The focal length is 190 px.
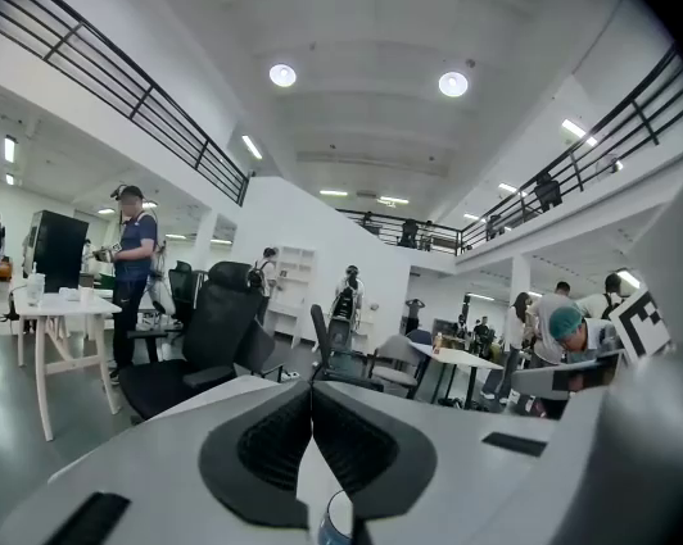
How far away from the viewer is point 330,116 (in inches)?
184.28

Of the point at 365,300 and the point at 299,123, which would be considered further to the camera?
the point at 299,123

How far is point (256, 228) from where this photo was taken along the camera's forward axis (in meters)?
3.980

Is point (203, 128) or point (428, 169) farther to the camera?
point (428, 169)

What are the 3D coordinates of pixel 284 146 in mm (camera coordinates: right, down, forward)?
(-1791, -4307, 5812)

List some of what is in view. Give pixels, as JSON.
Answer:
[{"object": "cup", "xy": [337, 532]}]

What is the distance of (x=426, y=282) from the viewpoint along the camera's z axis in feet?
18.548

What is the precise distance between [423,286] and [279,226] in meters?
4.332

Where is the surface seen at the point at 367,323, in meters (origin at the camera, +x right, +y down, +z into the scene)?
(0.489, 0.926, 3.449)

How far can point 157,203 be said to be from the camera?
3146mm

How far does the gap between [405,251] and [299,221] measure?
9.209 ft

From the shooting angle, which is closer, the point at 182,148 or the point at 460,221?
the point at 182,148

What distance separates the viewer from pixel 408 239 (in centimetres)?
539.3

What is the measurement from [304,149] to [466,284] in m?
6.772

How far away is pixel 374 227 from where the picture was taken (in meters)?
5.484

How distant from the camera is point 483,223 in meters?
4.294

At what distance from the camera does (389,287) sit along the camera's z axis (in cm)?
356.8

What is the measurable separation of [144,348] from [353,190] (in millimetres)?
7917
